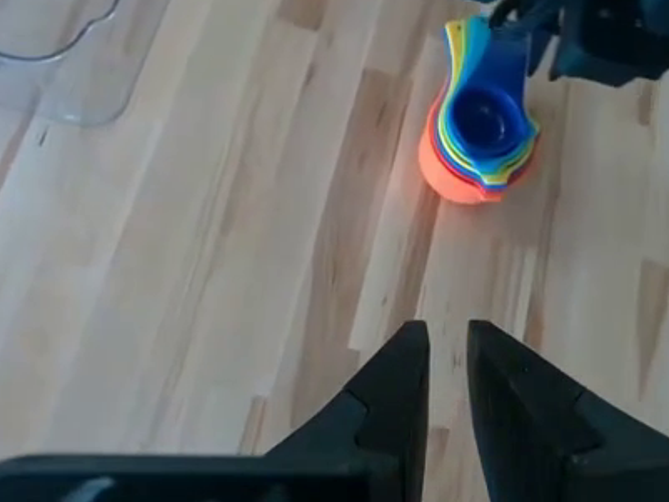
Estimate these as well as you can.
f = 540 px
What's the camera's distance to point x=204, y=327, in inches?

about 15.8 in

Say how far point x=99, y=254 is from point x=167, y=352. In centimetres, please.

about 8.7 cm

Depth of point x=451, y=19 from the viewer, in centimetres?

about 47.8 cm

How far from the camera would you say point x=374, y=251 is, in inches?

about 16.6 in

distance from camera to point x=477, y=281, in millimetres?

about 421 mm

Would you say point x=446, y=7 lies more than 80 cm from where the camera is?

nope

